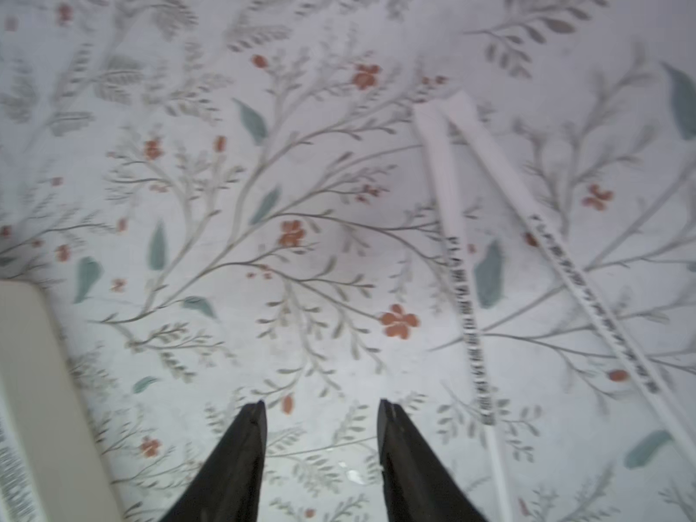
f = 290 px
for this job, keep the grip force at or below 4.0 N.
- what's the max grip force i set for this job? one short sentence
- the max grip force is 4.0 N.
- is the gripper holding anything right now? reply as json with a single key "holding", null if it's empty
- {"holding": null}
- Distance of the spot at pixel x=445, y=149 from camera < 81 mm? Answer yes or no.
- No.
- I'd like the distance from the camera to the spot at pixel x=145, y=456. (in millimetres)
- 186 mm.
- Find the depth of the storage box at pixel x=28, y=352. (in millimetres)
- 174 mm.
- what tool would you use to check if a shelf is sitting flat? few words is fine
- a spirit level
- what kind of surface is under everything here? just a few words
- white fabric with a floral print
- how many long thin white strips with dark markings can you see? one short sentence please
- there are two of them.
